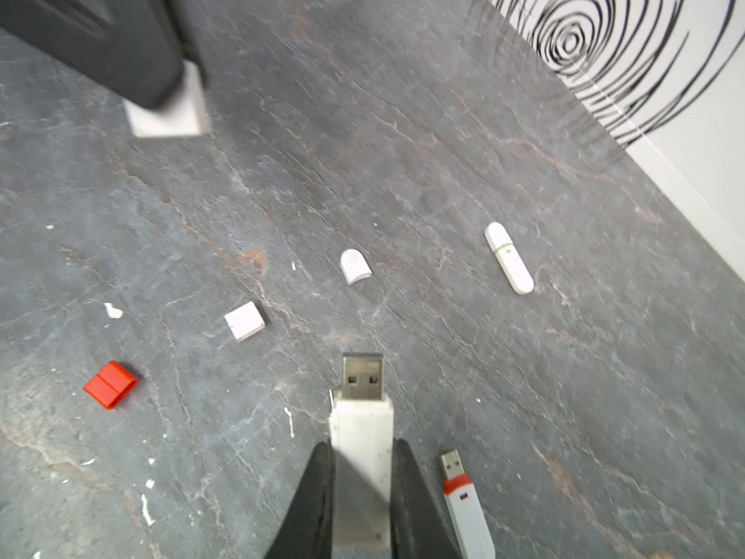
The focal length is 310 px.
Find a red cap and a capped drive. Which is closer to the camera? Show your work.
Red cap: pixel (111, 384), depth ≈ 15.9 cm
Capped drive: pixel (508, 257), depth ≈ 25.4 cm
Compare the depths: 15.9 < 25.4
Closer to the camera: red cap
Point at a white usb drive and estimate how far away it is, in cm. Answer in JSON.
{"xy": [361, 426], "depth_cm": 8.8}
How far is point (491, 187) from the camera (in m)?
0.291
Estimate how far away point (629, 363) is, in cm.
25.1
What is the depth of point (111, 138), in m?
0.219
